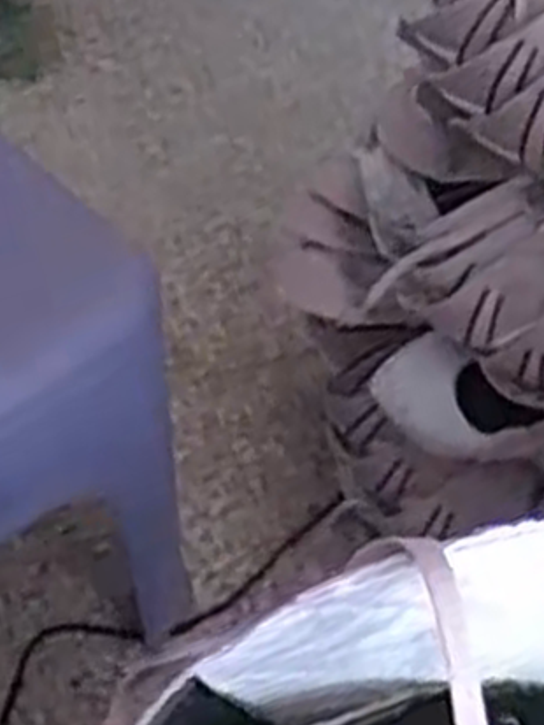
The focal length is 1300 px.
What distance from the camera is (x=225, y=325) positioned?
120.5 cm

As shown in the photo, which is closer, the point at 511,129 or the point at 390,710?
the point at 390,710

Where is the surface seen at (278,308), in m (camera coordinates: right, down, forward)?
(0.006, -0.051, 1.226)

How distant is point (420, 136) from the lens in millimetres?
873

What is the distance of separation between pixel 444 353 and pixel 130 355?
0.814ft

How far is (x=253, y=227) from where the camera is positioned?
128.4 centimetres

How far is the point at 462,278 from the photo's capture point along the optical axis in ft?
2.607

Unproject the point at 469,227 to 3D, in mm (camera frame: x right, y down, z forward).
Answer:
(121, -83, 799)

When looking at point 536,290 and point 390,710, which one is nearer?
point 390,710

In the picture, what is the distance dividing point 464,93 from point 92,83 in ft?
2.472

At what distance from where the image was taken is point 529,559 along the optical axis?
359 mm

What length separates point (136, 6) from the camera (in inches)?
59.67

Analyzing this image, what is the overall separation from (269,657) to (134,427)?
41.1cm

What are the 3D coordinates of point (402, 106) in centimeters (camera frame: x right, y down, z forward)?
(9.1, -17.7, 89.3)

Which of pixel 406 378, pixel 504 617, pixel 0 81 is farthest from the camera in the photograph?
pixel 0 81

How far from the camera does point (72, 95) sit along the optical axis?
4.572ft

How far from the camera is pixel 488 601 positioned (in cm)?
36.2

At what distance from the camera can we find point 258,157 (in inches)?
53.56

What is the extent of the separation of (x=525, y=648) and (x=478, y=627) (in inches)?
0.69

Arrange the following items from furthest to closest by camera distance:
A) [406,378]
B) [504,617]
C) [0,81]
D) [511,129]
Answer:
[0,81] > [406,378] > [511,129] > [504,617]

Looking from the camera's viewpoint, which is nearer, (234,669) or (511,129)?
(234,669)

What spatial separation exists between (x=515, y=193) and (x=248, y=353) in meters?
0.442

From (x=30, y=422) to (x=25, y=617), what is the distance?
306mm
